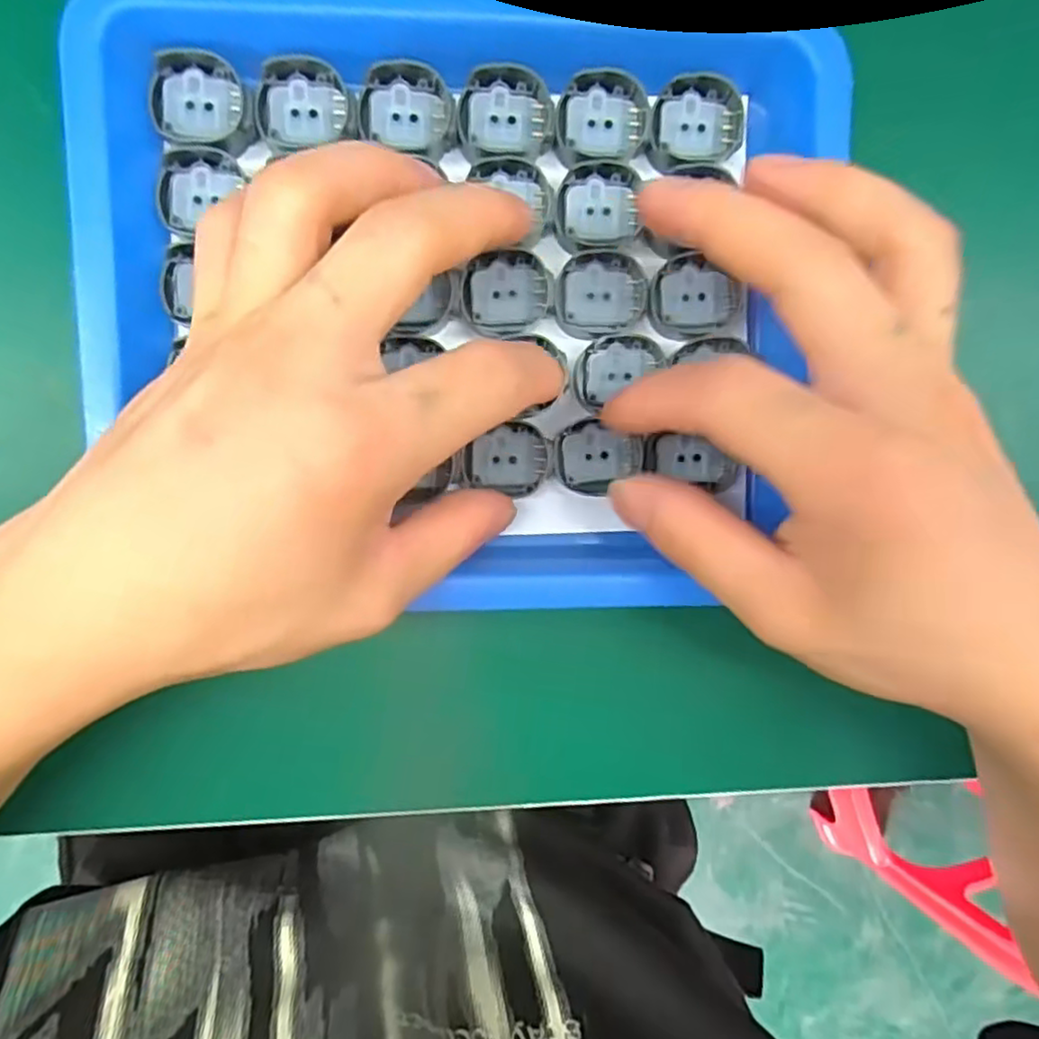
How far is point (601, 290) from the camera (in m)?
0.21
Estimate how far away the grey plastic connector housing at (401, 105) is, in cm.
20.0
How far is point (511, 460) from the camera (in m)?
0.21
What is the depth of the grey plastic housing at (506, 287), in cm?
21.0
